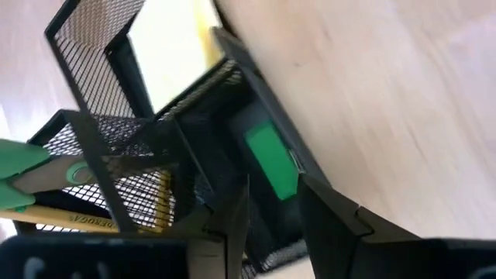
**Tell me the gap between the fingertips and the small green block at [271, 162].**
Distance from the fingertips to the small green block at [271, 162]: 0.05 meters.

